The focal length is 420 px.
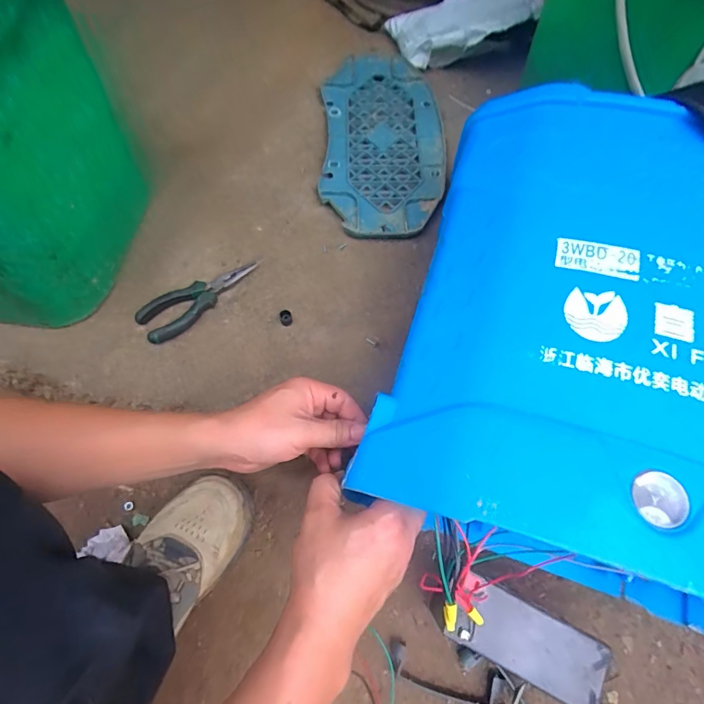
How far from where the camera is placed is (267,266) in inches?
21.50

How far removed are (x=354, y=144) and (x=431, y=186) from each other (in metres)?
0.133

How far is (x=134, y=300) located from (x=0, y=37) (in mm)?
264

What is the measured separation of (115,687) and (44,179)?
45.9 centimetres

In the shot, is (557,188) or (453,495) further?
(557,188)

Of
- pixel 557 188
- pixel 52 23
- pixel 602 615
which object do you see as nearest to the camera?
pixel 557 188

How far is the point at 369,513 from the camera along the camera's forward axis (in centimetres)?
29.4

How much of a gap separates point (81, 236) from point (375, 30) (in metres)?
0.605

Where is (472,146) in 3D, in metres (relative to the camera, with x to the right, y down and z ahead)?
(0.127, -0.216, 0.445)

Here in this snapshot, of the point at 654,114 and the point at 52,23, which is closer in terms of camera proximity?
the point at 654,114

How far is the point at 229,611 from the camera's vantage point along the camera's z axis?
508 millimetres

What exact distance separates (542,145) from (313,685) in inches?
17.85

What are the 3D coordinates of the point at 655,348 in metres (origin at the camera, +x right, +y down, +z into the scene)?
(0.216, -0.003, 0.300)

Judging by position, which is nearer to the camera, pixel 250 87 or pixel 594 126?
pixel 594 126

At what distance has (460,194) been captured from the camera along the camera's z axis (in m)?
0.420

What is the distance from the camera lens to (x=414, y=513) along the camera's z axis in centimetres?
31.8

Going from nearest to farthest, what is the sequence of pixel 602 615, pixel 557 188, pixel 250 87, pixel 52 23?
1. pixel 557 188
2. pixel 52 23
3. pixel 602 615
4. pixel 250 87

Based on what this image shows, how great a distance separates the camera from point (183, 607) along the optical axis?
440 mm

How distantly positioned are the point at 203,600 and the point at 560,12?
887 mm

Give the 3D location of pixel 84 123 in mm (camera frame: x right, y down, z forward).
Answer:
(-296, -253, 467)

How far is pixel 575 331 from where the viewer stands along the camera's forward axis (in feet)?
1.016

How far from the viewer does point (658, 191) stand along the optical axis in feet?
1.191

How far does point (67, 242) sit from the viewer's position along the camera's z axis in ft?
1.479
